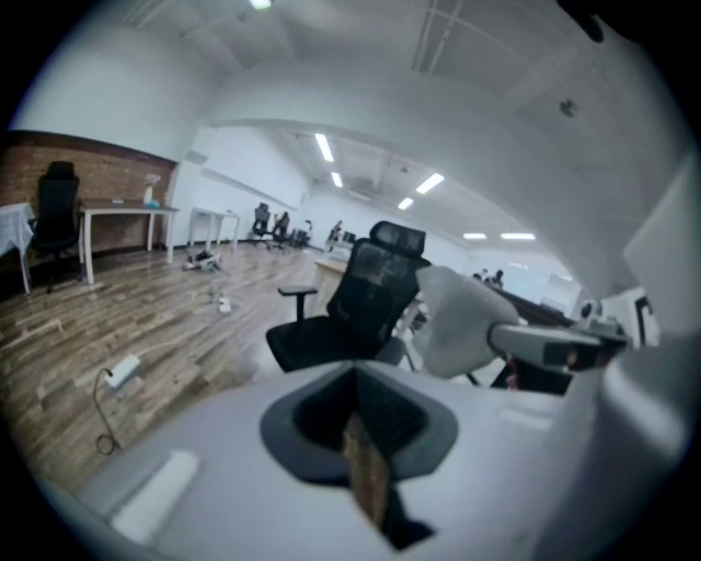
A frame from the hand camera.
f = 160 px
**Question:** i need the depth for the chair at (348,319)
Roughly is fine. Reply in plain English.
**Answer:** Seen from the camera, the chair at (348,319) lies at a depth of 0.99 m.

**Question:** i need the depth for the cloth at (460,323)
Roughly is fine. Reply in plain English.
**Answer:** Seen from the camera, the cloth at (460,323) lies at a depth of 0.15 m.

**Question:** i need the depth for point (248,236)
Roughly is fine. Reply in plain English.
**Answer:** Seen from the camera, point (248,236) lies at a depth of 4.10 m.

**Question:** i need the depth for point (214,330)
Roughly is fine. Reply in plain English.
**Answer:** Seen from the camera, point (214,330) lies at a depth of 1.06 m.

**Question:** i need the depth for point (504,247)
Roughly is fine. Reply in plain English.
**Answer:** Seen from the camera, point (504,247) lies at a depth of 4.30 m.

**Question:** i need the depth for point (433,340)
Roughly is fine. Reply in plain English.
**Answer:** Seen from the camera, point (433,340) lies at a depth of 0.16 m.

